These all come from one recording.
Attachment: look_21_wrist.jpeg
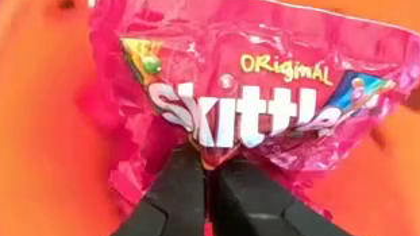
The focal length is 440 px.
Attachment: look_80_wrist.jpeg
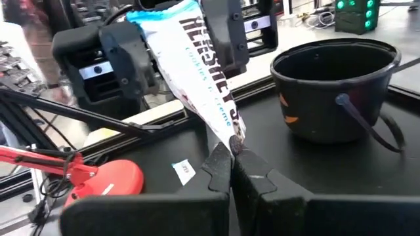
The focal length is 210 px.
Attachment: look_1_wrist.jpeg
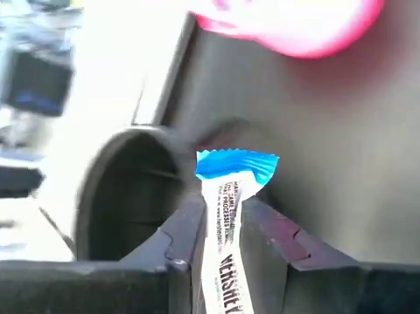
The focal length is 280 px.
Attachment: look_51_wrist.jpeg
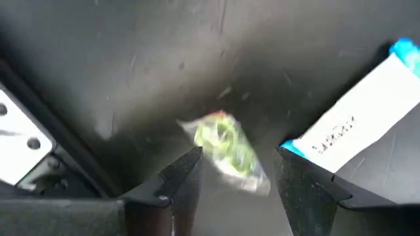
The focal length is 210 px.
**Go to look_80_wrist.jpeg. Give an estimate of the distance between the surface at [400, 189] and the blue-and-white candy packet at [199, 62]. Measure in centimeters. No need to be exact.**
around 33 cm

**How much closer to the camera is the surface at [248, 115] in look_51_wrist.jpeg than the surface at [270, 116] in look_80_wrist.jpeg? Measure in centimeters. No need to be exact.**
33 cm

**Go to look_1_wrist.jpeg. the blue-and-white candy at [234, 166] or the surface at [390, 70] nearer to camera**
the blue-and-white candy at [234, 166]

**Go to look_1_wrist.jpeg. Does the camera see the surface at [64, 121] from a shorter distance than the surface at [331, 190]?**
no

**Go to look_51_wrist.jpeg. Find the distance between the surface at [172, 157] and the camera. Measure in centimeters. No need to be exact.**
around 16 cm

